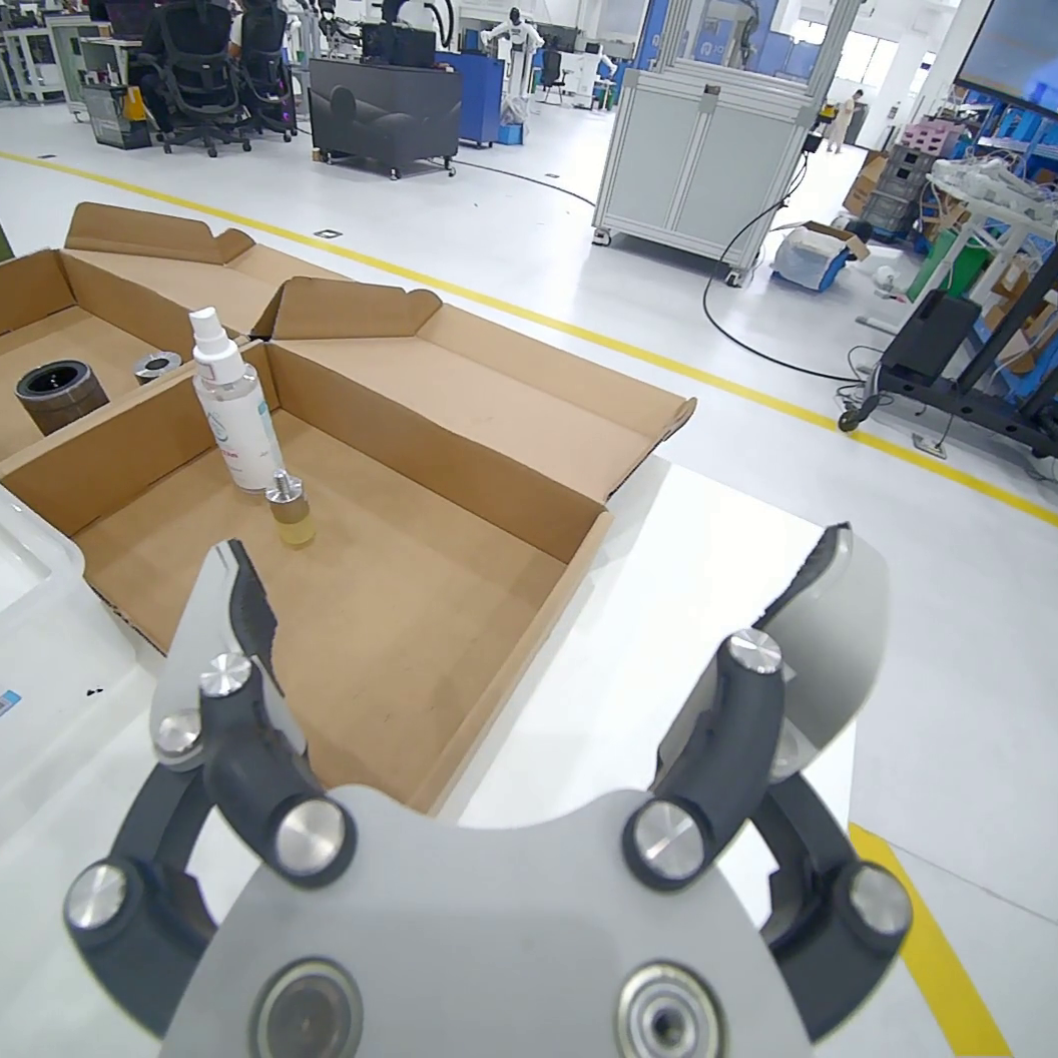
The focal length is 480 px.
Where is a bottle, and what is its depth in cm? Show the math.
Location: (227, 384)
Endpoints: (203, 410), (261, 388)
Apparent span = sqrt((261 - 203)^2 + (410 - 388)^2) = 62 px
True span ≈ 4.1 cm
Depth = focal length * true span / apparent span = 480 * 4.1 / 62 = 31.7 cm
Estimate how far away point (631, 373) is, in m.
1.814
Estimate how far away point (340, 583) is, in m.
0.334
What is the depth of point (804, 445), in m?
1.640
